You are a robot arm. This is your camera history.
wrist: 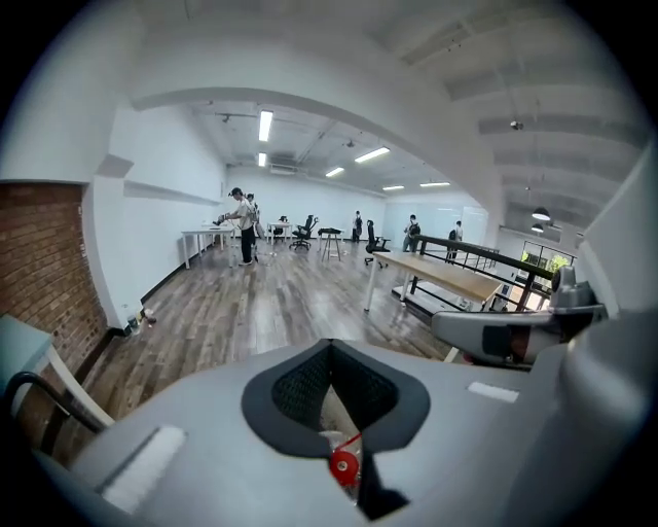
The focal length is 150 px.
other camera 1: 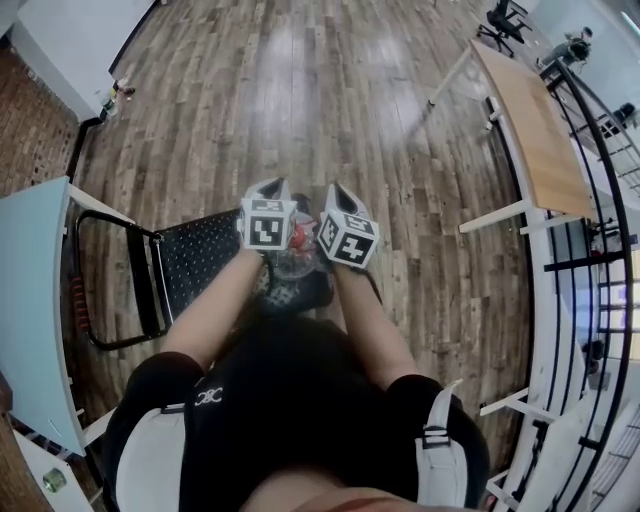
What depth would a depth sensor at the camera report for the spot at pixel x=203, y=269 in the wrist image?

8.3 ft

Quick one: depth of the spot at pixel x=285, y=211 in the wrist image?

19.5 ft

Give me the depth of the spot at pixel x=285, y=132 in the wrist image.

10.9 ft

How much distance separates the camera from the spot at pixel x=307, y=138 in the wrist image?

12.2 ft

